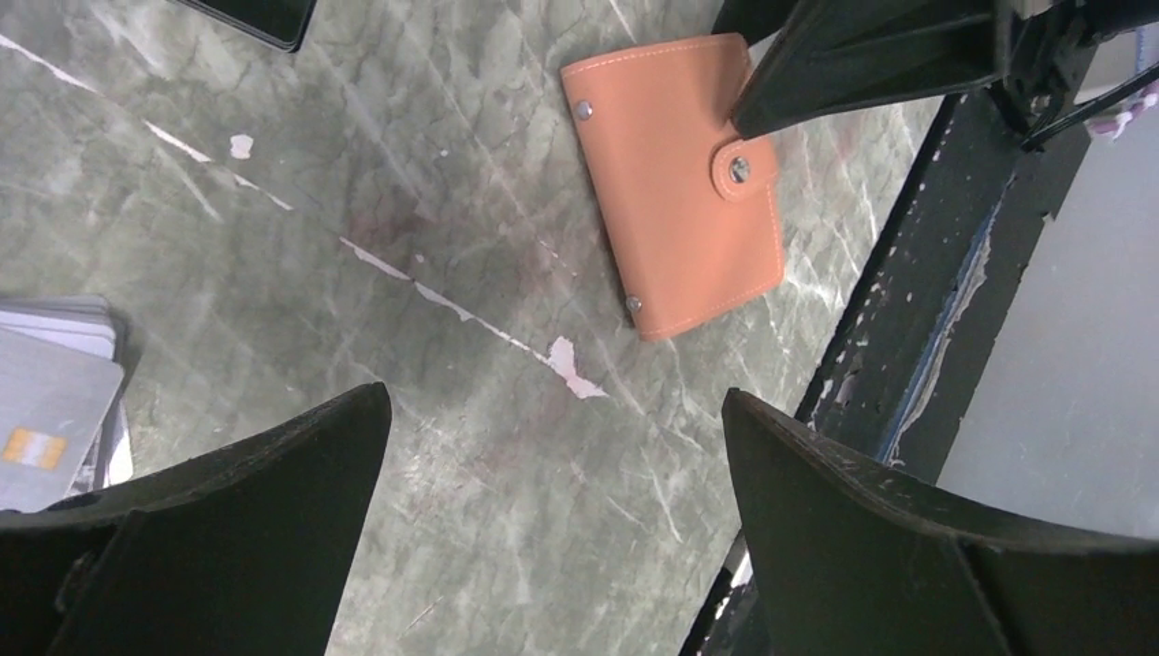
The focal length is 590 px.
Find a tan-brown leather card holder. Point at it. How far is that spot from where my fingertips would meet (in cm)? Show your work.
Where the fingertips would meet: at (553, 401), depth ≈ 14.9 cm
Tan-brown leather card holder: at (682, 178), depth ≈ 22.2 cm
Ahead = object depth - fingertip depth = 22.2 - 14.9 = 7.3 cm
Right of the fingertips ≈ 4.6 cm
Down from the fingertips ≈ -7.5 cm
Total distance = √(ahead² + right² + down²) = √(7.3² + 4.6² + (-7.5)²) = 11.4 cm
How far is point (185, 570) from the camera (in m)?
0.073
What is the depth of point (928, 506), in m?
0.077
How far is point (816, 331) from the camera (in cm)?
29.2
